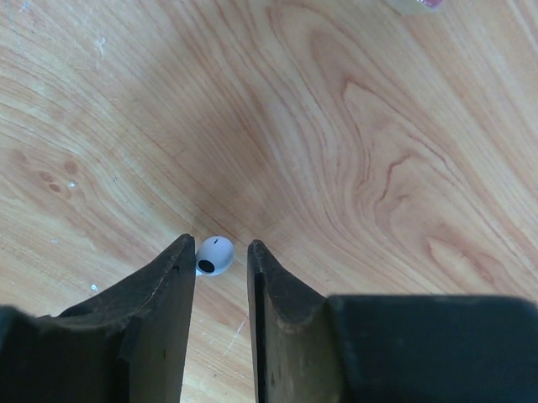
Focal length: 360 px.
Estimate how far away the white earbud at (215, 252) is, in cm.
15.7
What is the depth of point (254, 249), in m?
0.127
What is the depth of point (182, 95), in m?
0.131
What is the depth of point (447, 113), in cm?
14.0
